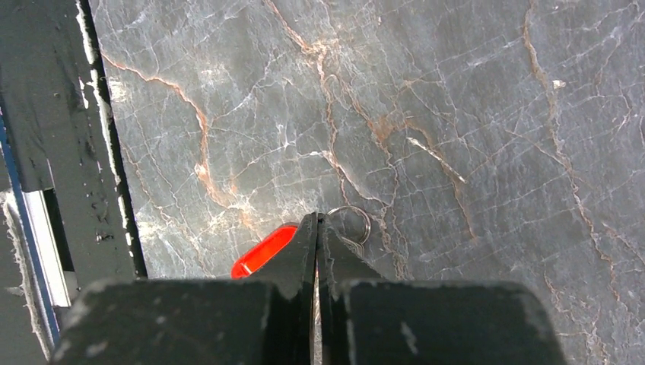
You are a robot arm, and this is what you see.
* **shallower of pixel (215, 94) and pixel (532, 306):** pixel (532, 306)
* **real distance pixel (629, 307) to pixel (26, 107):** 32 centimeters
* **pixel (443, 25) z-depth:** 14 centimeters
* **pixel (560, 183) distance from lens:** 15 centimeters
* **nearer of pixel (26, 107) and pixel (309, 28):** pixel (309, 28)
* **pixel (629, 307) depth from viewpoint:** 15 centimeters
* **distance between pixel (532, 306) and pixel (309, 28):** 15 centimeters
